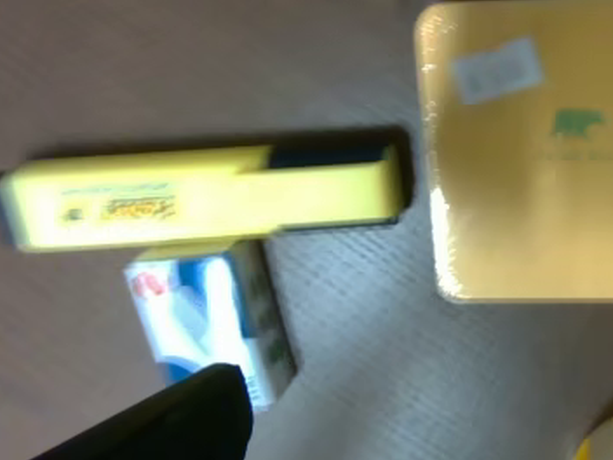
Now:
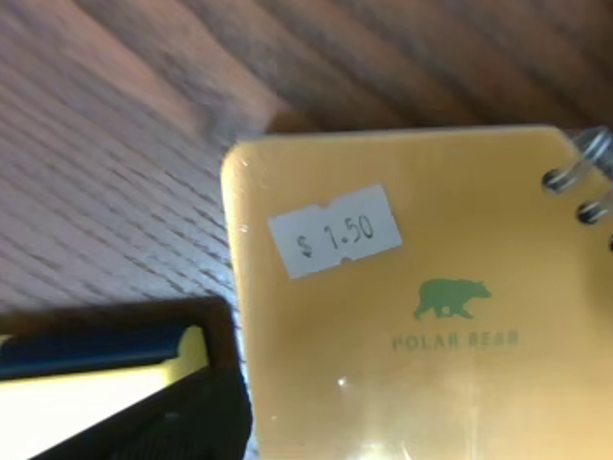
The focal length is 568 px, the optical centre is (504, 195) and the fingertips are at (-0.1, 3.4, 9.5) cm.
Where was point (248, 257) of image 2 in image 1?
[433, 88]
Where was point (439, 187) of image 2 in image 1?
[571, 39]
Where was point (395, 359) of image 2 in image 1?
[534, 168]
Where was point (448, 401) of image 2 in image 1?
[570, 201]
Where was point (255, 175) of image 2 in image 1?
[438, 28]
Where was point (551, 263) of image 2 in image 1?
out of view
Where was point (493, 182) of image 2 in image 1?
[611, 35]
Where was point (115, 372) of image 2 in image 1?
[345, 166]
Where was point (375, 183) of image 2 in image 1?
[525, 36]
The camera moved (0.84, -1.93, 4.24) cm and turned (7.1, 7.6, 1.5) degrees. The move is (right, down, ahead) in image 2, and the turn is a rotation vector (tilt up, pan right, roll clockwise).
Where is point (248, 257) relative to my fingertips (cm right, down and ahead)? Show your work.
Match in image 1: (433, 88)
Lens distortion: small
Without the rotation = (433, 88) rotated by (-7.1, -7.6, -1.5) degrees = (354, 161)
Parallax in x = 354 - 248 = 106 px
Pixels from centre = 354 - 504 = -150 px
Depth = (focal length × move right - pixels from centre × move ahead) / parallax = (568 × 0.84 - (-150) × 4.24) / 106 = (477.12 - (-636)) / 106 = 1113.12 / 106 = 10.5 cm
Right of the camera = (x - centre x) × depth / focal length = (248 - 504) × 10.5 / 568 = -4.7 cm
Down from the camera = (y - centre y) × depth / focal length = (257 - 195) × 10.5 / 568 = 1.1 cm
From the fingertips = (right, down, depth) - fingertips = (-4.7, 1.1, 10.5) - (-0.1, 3.4, 9.5) = (-4.6, -2.3, 1.0) cm
If I closed now, would that point be between the fingertips? no
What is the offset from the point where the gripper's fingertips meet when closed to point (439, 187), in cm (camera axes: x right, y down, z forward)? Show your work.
Match in image 1: (571, 39)
Lens distortion: small
Without the rotation = (571, 39) rotated by (-7.1, -7.6, -1.5) degrees = (491, 113)
Parallax in y = 113 - 187 = -74 px
Pixels from centre = 113 - 195 = -82 px
Depth = (focal length × move down - pixels from centre × move ahead) / parallax = (568 × (-1.93) - (-82) × 4.24) / (-74) = (-1096.24 - (-347.68)) / (-74) = -748.56 / (-74) = 10.1 cm
Right of the camera = (x - centre x) × depth / focal length = (439 - 504) × 10.1 / 568 = -1.2 cm
Down from the camera = (y - centre y) × depth / focal length = (187 - 195) × 10.1 / 568 = -0.1 cm
From the fingertips = (right, down, depth) - fingertips = (-1.2, -0.1, 10.1) - (-0.1, 3.4, 9.5) = (-1.1, -3.5, 0.6) cm
If I closed now, would that point be between the fingertips? no
